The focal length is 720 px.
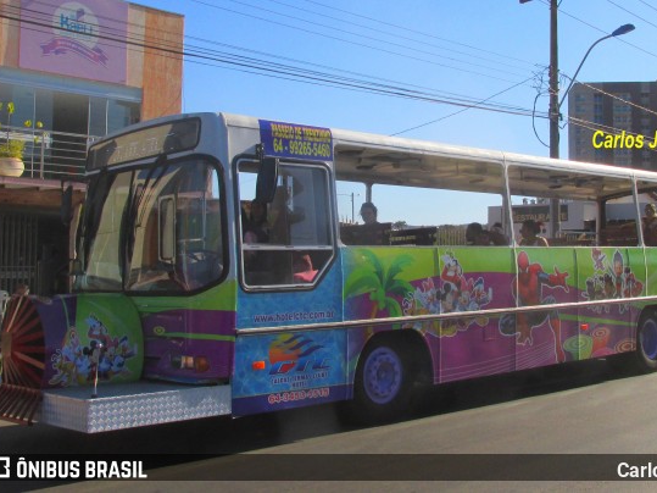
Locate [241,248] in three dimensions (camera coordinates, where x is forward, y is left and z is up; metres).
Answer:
(6.35, 0.76, -0.02)

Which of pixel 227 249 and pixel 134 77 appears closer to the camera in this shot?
pixel 227 249

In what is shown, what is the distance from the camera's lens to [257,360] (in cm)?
639

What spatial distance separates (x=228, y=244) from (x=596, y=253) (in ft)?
20.2

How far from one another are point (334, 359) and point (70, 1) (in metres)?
13.2

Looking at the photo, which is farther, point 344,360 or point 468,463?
point 344,360

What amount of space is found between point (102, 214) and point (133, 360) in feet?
5.82

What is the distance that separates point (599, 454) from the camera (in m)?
6.20

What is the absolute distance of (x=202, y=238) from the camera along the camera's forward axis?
21.0 ft

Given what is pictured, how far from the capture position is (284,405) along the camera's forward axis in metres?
6.61

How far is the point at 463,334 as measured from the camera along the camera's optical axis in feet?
27.3

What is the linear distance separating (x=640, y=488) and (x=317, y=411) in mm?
3897

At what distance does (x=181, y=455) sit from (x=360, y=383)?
6.34 feet

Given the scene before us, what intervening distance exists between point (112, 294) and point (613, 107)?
68948 millimetres

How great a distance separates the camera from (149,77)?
18033 mm

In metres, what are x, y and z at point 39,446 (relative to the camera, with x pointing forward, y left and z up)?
(6.85, 2.72, -1.88)

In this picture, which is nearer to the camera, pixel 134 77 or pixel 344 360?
pixel 344 360

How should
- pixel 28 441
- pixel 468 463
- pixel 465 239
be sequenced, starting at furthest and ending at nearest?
pixel 465 239 → pixel 28 441 → pixel 468 463

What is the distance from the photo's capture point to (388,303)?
7.53m

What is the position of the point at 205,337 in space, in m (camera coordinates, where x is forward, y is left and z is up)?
(6.22, 1.06, -0.78)

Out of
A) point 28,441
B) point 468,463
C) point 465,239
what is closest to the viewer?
point 468,463

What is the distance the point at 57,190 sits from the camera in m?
14.4

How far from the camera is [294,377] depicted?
263 inches
